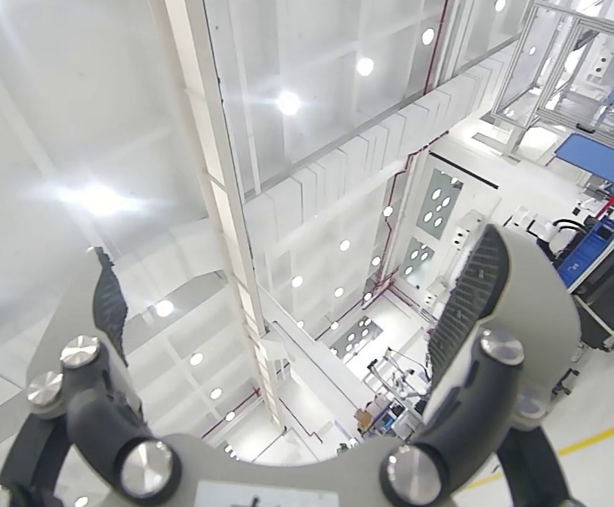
Based on this photo, what's the distance between the spot at (447, 264) and the spot at (317, 179) (meters)?

3.42

The spot at (39, 114) is how far from the camera (meters)?

2.46

Which one's nearer, the spot at (78, 168) or the spot at (317, 179)?

spot at (78, 168)

What's the distance to the spot at (374, 149) from the camera position (meters)?

4.85

Give me the range from the camera to the spot at (245, 32). In meters, please.

3.01

How far from the camera would you say the spot at (447, 264) is (meters)?

6.72

What is the distance between the camera and the spot at (448, 197) (meters)?

6.46

How far would I have to move to get from the spot at (78, 168) to the spot at (374, 149) in a straight line (meters)?

3.57

